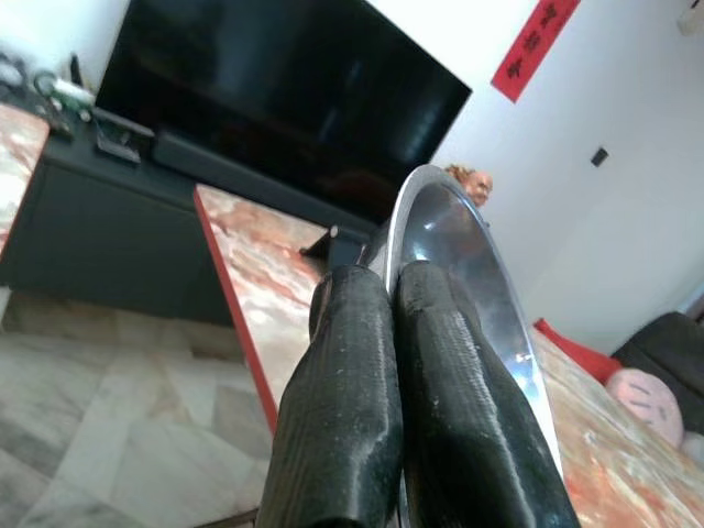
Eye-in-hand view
Q1. Work out how far point (417, 288) is from point (140, 169). Answer in inches. Just the number.
A1. 45.2

Q2. Range to point (524, 417) (inches)? Just the number.
A2. 2.4

Q3. Camera-to-point (501, 307) range (inches)? Just the number.
A3. 9.0

